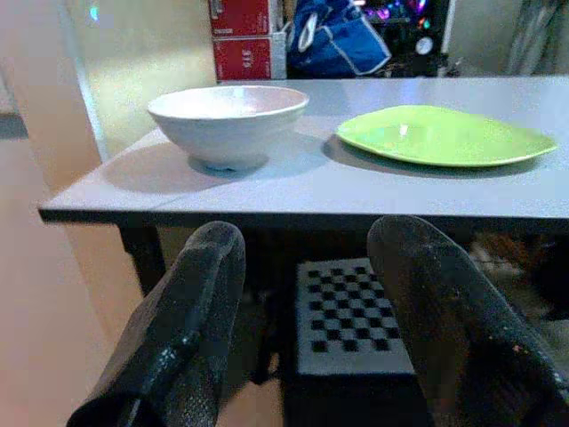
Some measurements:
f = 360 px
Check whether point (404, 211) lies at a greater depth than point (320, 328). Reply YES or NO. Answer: NO
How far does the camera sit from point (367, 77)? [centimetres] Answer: 96.3
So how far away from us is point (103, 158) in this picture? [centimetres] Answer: 47.5
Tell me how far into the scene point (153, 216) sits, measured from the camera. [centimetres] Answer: 29.1
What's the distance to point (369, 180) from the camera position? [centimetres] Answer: 32.8
